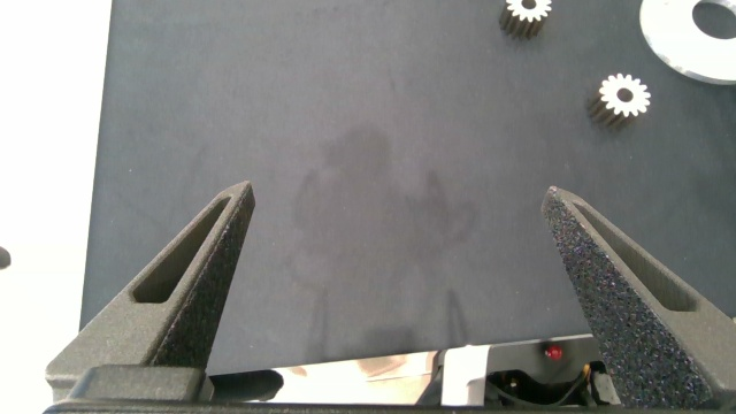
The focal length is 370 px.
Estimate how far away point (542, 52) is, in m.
0.374
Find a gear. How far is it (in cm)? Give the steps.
Location: (522, 21)
Edge pixels: (500, 18), (545, 18)
Size in pixels = 545 - 500 = 45 px
Real size ≈ 4.2 cm
Distance from the camera = focal length · real size / size in pixels = 370 · 4.2 / 45 = 34.5 cm
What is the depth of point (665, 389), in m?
0.072
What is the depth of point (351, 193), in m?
0.344
